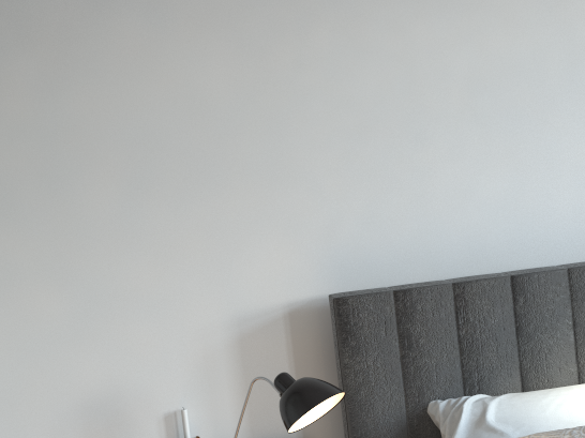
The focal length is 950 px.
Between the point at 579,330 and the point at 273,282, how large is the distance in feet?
2.88

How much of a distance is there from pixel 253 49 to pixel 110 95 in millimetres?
415

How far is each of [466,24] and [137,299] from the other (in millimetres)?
1230

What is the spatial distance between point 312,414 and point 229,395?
548mm

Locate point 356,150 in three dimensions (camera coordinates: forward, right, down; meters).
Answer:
(2.73, 0.18, -0.20)

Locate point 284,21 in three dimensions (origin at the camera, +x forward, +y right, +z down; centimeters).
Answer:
(271, -2, -56)

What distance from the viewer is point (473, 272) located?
9.09ft

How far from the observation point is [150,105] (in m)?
2.68

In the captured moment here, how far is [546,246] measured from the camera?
2.79m

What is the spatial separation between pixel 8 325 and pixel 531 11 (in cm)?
174

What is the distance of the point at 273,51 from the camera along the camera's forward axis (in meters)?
2.70

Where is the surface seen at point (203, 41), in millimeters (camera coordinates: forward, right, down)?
(2685, -248, -495)

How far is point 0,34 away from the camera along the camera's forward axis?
2637 mm

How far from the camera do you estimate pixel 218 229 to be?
2701 millimetres

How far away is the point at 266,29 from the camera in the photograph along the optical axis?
270cm

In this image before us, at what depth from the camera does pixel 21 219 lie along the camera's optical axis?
104 inches

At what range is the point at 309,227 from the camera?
272 cm

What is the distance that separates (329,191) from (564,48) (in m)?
0.82
